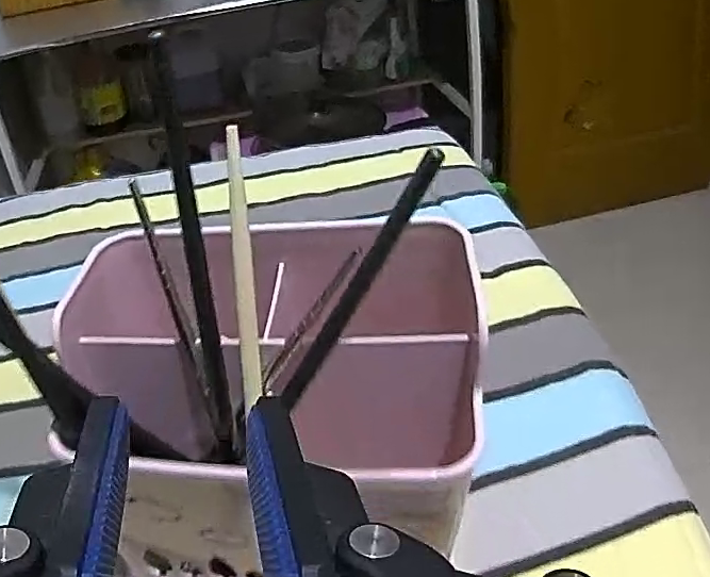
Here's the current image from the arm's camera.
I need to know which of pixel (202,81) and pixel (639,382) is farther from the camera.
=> pixel (202,81)
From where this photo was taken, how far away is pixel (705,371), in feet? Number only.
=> 4.3
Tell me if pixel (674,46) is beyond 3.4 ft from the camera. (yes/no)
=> yes
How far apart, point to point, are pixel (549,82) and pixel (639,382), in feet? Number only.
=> 2.4
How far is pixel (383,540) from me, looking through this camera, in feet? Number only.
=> 0.3
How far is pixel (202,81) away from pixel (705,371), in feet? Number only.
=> 4.5
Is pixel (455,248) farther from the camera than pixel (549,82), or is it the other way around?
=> pixel (549,82)
